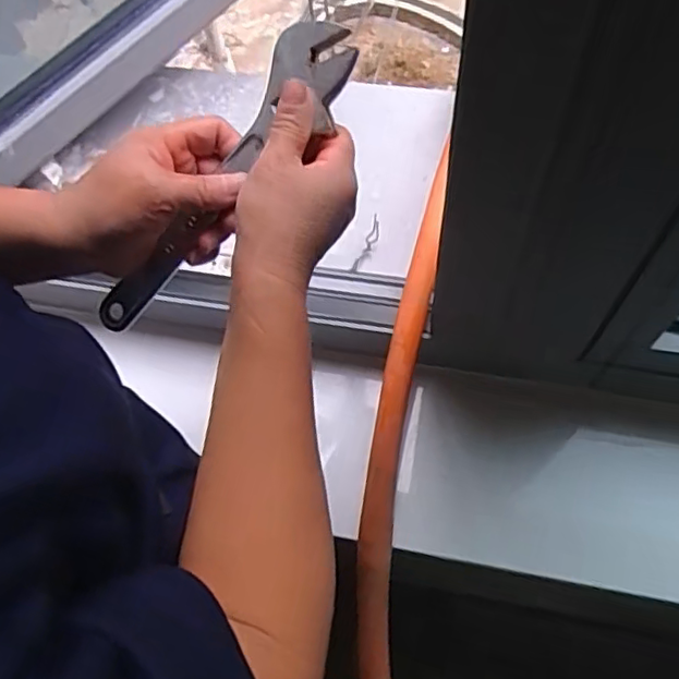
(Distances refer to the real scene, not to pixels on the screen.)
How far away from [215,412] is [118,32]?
599 mm

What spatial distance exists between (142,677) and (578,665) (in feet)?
4.504

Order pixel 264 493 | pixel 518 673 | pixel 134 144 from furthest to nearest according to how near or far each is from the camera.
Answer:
pixel 518 673 → pixel 134 144 → pixel 264 493

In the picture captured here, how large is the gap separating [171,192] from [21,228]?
0.092m

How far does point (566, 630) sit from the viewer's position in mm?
1335

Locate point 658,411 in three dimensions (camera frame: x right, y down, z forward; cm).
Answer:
(31.1, 7.0, 62.5)

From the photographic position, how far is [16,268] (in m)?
0.398

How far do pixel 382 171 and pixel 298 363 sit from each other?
1.446 feet

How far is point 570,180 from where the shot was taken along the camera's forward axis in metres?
0.398

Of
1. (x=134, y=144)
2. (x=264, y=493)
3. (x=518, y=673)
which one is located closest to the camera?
(x=264, y=493)

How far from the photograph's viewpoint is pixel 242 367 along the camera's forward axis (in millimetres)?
342

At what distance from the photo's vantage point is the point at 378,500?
56.0 centimetres

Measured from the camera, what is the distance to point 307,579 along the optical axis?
1.070 feet

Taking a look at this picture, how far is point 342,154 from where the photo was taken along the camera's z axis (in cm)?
38.3

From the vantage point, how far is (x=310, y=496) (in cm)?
34.2

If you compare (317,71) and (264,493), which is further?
(317,71)

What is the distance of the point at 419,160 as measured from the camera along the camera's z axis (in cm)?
74.2

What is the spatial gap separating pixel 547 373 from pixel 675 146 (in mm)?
296

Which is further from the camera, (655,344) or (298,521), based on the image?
(655,344)

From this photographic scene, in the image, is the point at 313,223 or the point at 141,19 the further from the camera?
the point at 141,19

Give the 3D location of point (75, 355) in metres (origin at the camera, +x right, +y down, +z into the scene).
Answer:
(-0.129, 0.008, 0.318)

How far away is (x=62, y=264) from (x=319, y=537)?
227mm

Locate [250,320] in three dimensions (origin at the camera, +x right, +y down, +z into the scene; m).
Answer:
(-0.047, -0.010, 0.343)
